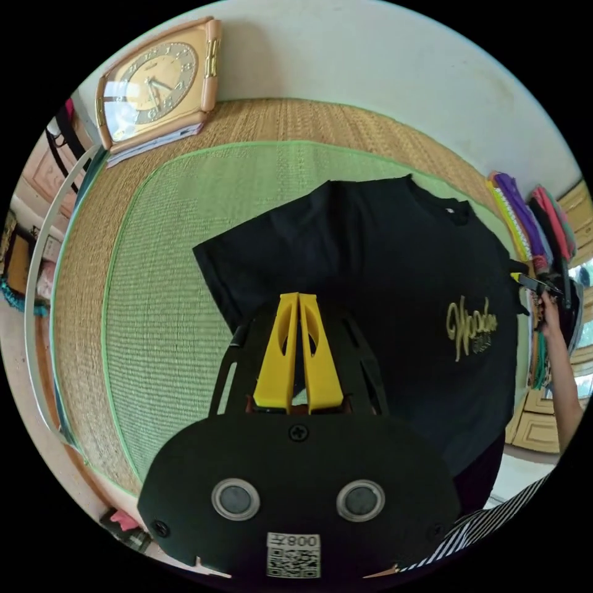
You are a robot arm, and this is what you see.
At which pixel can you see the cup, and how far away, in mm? I don't see any cup in this image.
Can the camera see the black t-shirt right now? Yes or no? Yes
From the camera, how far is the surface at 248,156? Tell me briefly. 220 mm, roughly.
